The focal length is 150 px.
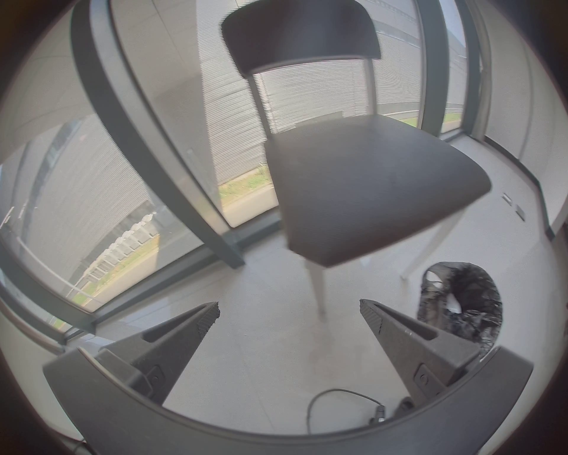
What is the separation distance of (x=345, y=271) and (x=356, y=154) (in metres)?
0.447

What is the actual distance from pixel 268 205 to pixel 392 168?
601 mm

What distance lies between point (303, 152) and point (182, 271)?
2.391 ft

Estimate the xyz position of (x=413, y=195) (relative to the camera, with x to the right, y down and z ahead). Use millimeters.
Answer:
(144, -36, 136)

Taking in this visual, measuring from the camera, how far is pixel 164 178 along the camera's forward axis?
30.0cm

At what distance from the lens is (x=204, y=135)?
1.396 ft

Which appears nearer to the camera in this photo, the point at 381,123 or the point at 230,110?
the point at 381,123

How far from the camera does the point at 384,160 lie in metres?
0.181

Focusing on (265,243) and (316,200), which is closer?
(316,200)

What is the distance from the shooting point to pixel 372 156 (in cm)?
19.3

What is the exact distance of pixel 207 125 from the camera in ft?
1.334

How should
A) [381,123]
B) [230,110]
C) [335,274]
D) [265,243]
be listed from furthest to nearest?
[265,243]
[335,274]
[230,110]
[381,123]

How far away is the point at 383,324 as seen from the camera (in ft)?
0.210

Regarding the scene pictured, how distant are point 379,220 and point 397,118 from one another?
1.040 meters

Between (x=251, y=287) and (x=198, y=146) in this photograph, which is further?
(x=251, y=287)

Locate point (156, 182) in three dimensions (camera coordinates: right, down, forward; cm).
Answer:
(-30.8, -11.2, 29.7)

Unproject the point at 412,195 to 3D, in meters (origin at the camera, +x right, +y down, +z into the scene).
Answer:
(0.143, -0.036, 0.136)

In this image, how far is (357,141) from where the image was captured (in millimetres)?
231

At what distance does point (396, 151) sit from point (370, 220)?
15.5 cm

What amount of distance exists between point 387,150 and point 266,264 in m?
0.567

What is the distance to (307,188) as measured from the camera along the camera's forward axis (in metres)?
0.183

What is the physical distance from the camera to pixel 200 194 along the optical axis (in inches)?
19.61

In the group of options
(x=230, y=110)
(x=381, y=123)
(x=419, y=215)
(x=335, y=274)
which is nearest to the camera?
(x=419, y=215)
